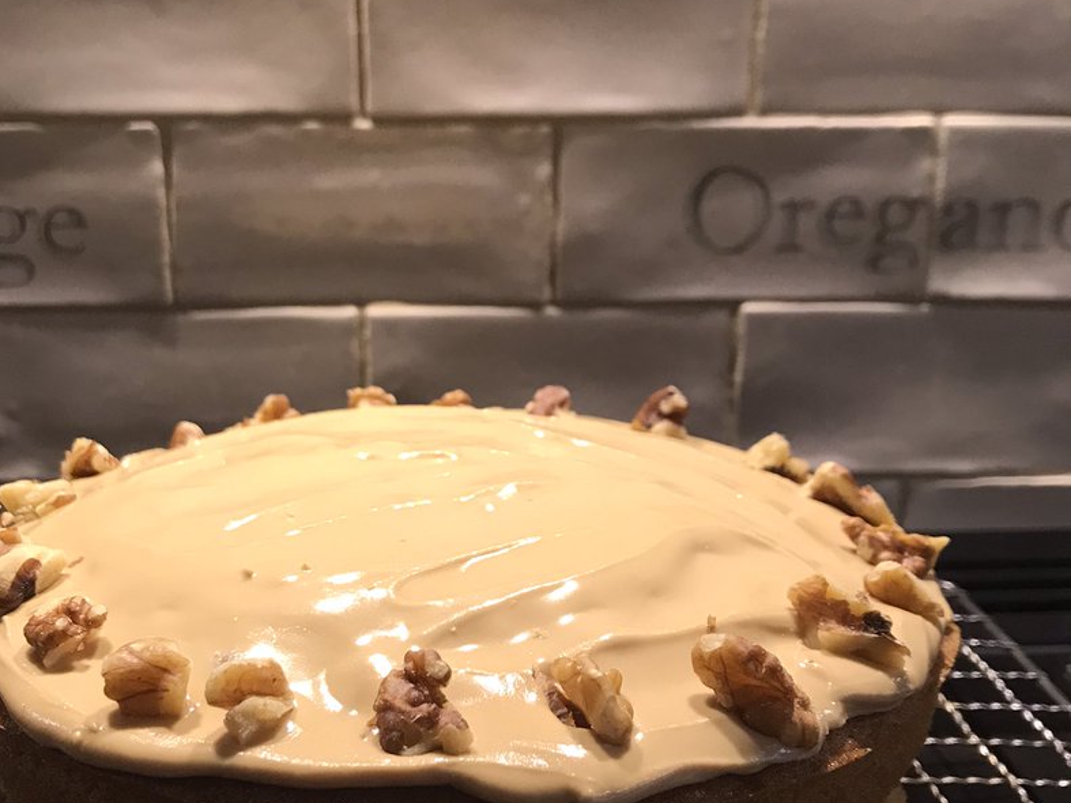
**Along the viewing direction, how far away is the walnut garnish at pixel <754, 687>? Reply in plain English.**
Looking through the camera, the walnut garnish at pixel <754, 687> is about 307 mm away.

